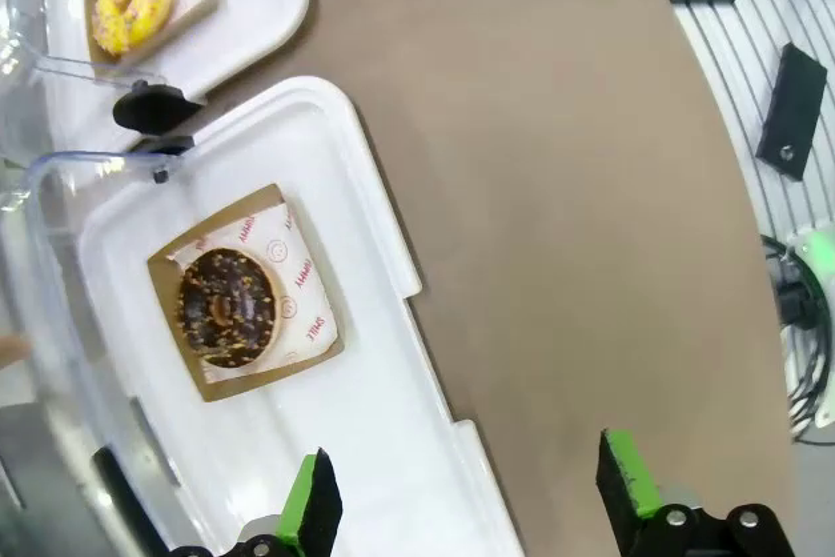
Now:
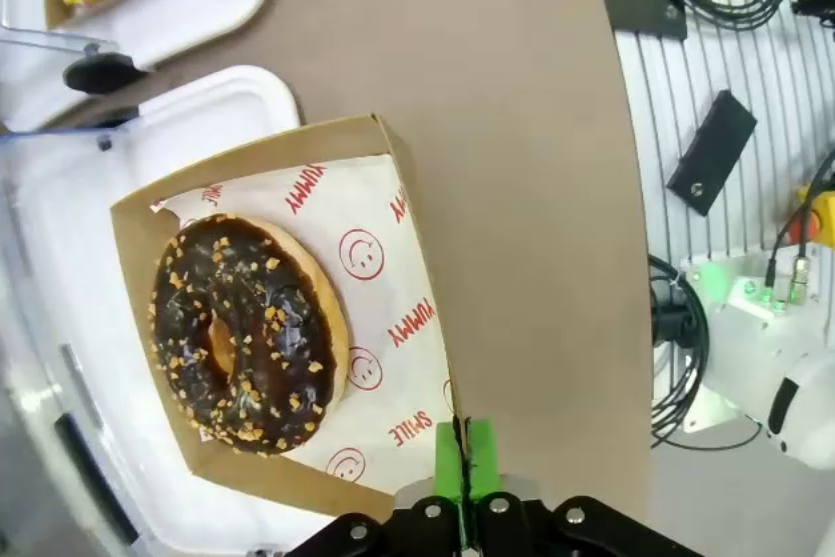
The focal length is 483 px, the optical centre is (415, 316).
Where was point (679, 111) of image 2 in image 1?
[750, 74]
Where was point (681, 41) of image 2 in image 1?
[732, 3]
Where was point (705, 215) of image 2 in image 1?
[800, 180]
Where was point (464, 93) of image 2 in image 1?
[529, 71]
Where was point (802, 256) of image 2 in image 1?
out of view
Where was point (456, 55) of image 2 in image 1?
[512, 33]
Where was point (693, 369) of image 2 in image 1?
[819, 354]
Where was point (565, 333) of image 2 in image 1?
[685, 318]
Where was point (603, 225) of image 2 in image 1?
[705, 189]
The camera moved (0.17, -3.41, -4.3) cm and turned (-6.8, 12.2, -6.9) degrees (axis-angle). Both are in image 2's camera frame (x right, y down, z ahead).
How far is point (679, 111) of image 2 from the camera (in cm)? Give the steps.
Same point in image 1: (750, 74)
Lens distortion: too large to triangulate
Depth ~ 50.2 cm
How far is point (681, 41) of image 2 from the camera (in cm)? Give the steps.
Same point in image 1: (732, 3)
Lens distortion: too large to triangulate
Depth ~ 46.7 cm
